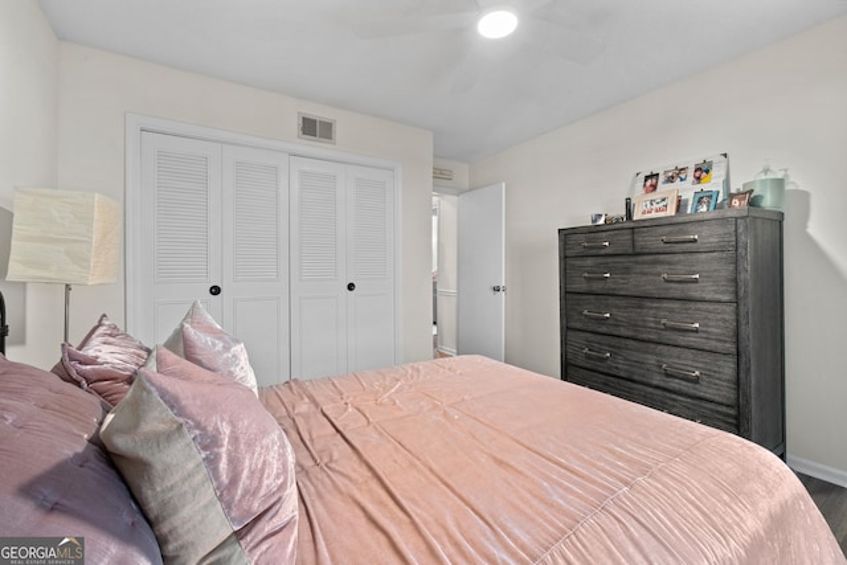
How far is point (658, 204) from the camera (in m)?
2.581
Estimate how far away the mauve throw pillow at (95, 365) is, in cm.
104.1
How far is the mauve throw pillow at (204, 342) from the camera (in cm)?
118.7
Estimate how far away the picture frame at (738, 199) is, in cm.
219.6
